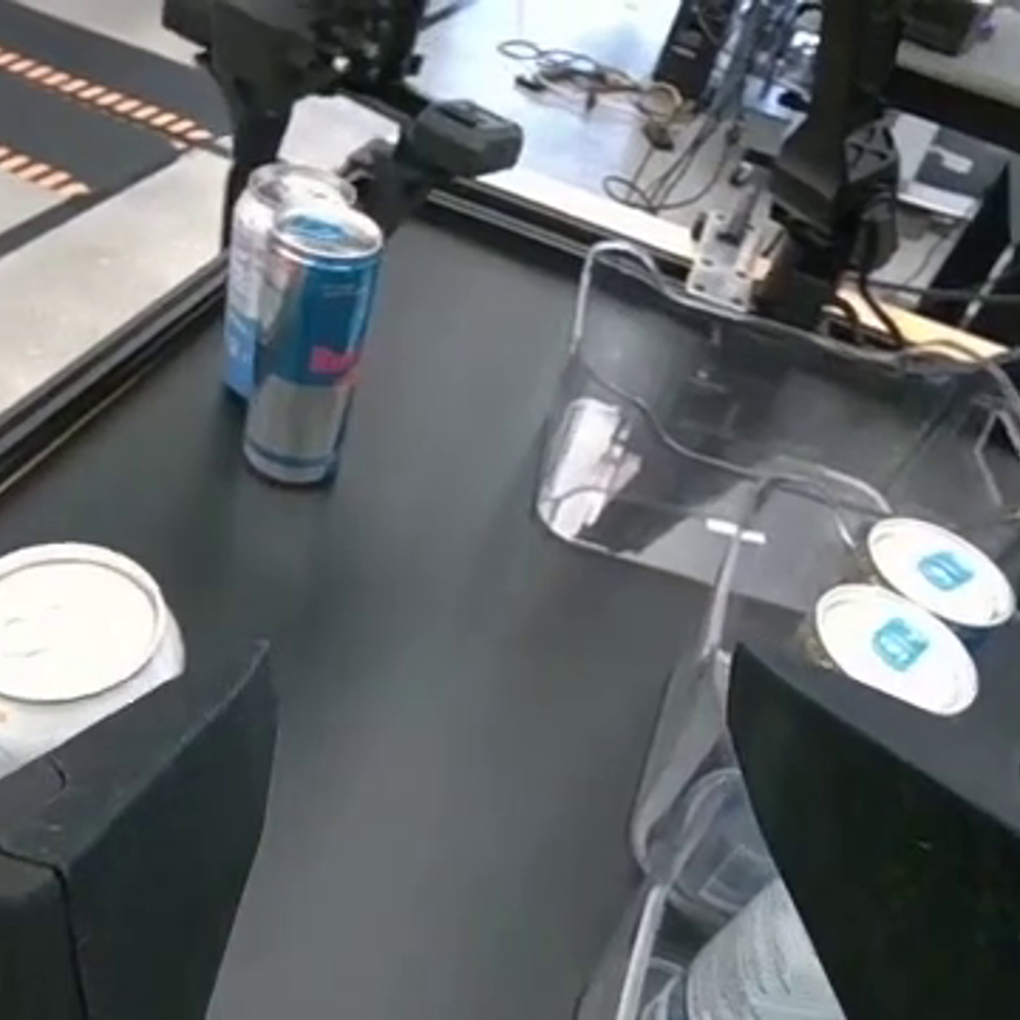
If the image were flipped horizontally, which would be further left, the soda can @ (324, 236) or the silver can @ (60, 647)?
=> The soda can.
Scanning the photo from its left edge to its right, does the centre come before or after the soda can @ (324, 236)?
=> After.
If y increases upward from the bottom of the image, is the y of the soda can @ (324, 236) minus the y of the silver can @ (60, 647) positive or negative?
=> Positive.
After the wrist spins the camera 360 degrees about its viewing axis, where does the silver can @ (60, 647) appear, right or left?
=> Left.
